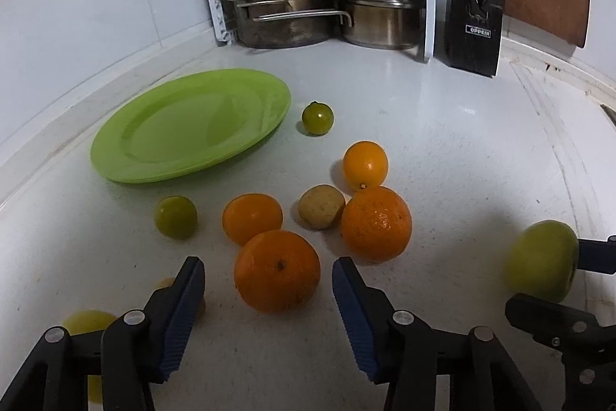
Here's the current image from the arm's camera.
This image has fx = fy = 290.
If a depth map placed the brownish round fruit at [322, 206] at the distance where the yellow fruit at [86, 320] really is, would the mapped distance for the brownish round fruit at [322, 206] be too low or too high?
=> too low
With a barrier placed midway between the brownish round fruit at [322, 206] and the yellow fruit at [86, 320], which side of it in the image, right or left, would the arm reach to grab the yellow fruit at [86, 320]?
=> left
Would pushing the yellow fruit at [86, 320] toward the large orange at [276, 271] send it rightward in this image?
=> yes
